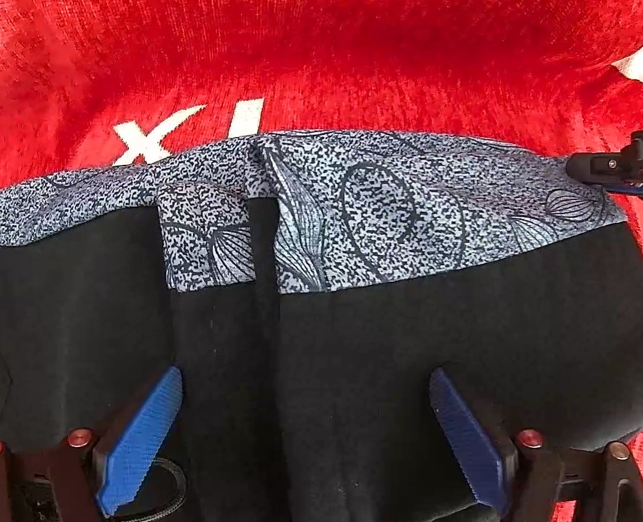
**From where this photo was taken, how far away is point column 323, row 393? Report lengths in mm. Roughly is fine. Say it as you would aloud.**
One hundred four millimetres.

**how far away is point column 281, row 102 from the camera in this shot
Report lengths in mm. Roughly is fine. Say it as you would aloud.**
One hundred seventy millimetres.

**How much distance separates the camera from point column 471, row 163? Report lengths in mm. Roughly is fine. Say it as you would aloud.**
One hundred thirty-two millimetres.

